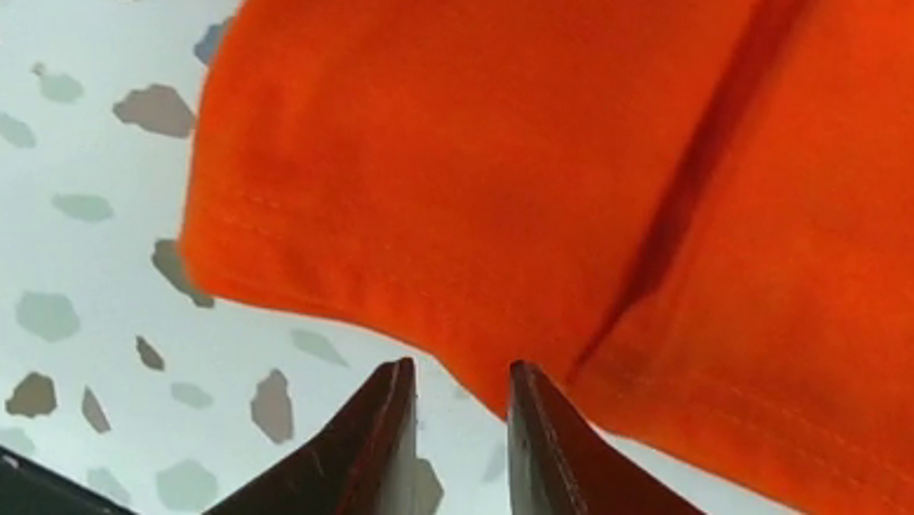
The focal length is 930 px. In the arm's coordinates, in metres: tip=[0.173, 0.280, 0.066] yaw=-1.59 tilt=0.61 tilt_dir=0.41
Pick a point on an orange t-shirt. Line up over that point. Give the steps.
Orange t-shirt: at (717, 59)
Going straight down, the gripper lands at: (522, 294)
Offset right in the image ≈ 0.035 m
Offset up in the image ≈ 0.049 m
Image right, in the arm's axes = (cos(yaw), sin(yaw)) = (cos(-1.59), sin(-1.59)) = (-0.019, -1.000)
Image up, in the arm's axes = (-sin(yaw), cos(yaw)) = (1.000, -0.019)
Move = offset right × image right + offset up × image up = 0.035 × (-0.019, -1.000) + 0.049 × (1.000, -0.019) = (0.048, -0.036) m
New position = tip + move = (0.173, 0.280) + (0.048, -0.036) = (0.221, 0.244) m
Length of the move = √(0.048² + (-0.036)²) = 0.060 m
Lined up before moving (within 0.02 m)? 0.060 ≥ 0.02, so no
